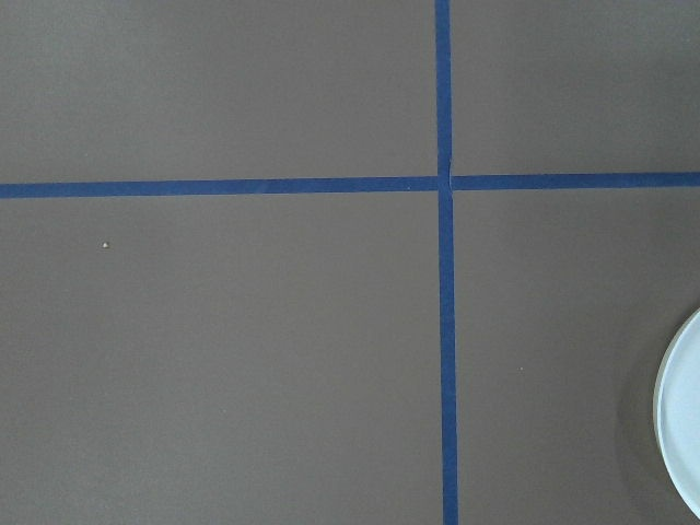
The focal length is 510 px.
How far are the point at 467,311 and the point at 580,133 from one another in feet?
0.464

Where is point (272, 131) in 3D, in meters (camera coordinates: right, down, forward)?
(-0.053, -0.091, 0.348)

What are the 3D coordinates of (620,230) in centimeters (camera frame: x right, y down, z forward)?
(18.2, -2.3, 34.1)

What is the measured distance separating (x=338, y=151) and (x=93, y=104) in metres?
0.174

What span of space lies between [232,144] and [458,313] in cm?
19.3

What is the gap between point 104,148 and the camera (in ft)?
1.156

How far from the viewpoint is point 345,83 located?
0.347 metres

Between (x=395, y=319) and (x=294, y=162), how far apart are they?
0.419ft

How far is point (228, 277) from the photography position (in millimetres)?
349

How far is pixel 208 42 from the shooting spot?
1.149ft

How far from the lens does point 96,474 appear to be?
351 mm

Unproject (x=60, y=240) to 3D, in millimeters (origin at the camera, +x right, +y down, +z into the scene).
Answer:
(-202, -17, 353)

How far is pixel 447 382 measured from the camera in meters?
0.344

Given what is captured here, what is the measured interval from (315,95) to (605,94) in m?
0.196

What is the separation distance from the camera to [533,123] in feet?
1.125

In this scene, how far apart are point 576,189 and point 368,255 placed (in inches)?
5.80

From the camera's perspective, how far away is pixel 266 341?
34.8 centimetres

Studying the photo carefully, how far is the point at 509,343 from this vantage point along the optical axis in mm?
343
